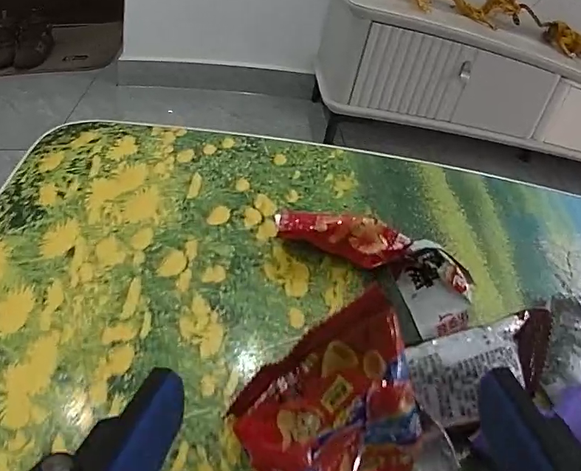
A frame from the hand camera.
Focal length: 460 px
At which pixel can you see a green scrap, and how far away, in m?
green scrap not visible

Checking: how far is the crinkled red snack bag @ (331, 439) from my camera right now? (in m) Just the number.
0.120

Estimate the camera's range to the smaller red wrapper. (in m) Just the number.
0.223

